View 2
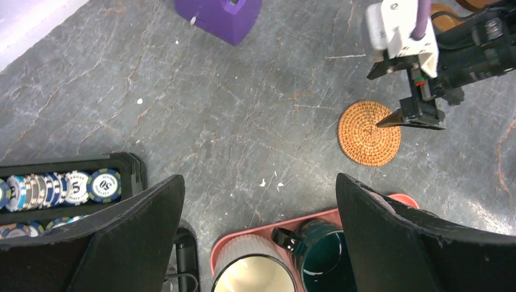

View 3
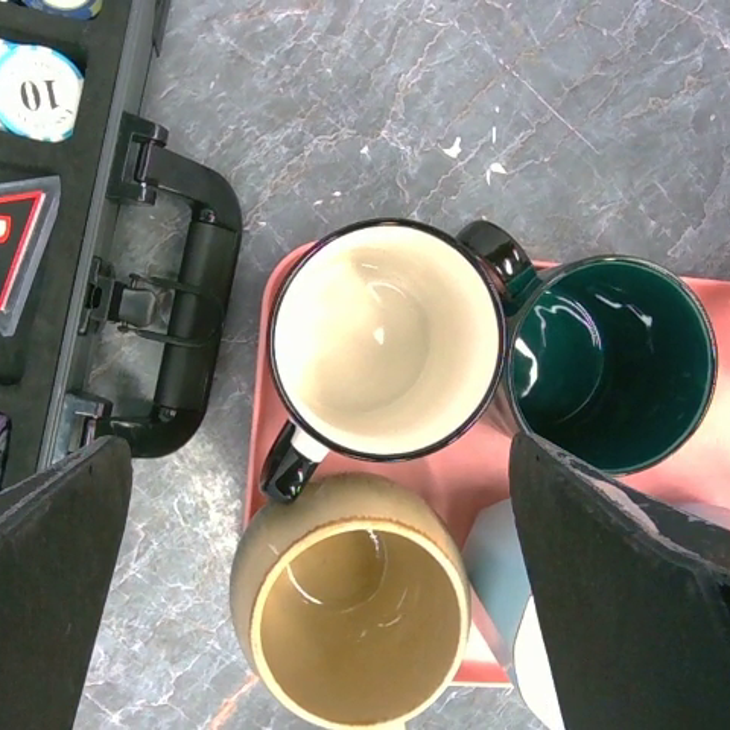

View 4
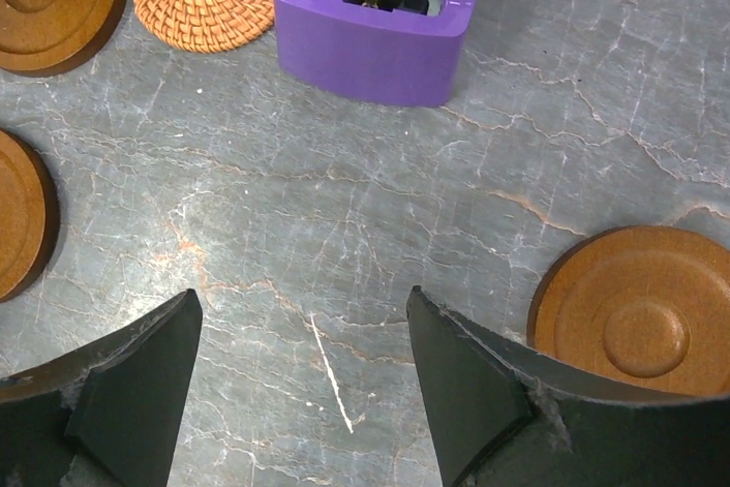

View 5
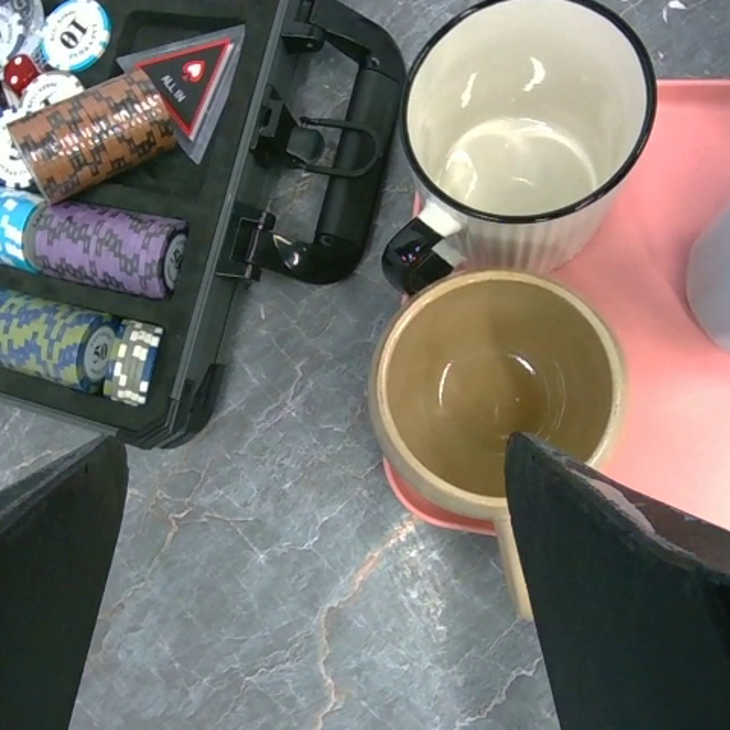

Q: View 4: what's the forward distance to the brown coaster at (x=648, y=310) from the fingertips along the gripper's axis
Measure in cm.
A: approx. 3.5 cm
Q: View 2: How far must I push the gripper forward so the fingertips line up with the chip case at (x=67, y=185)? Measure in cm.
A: approx. 7.7 cm
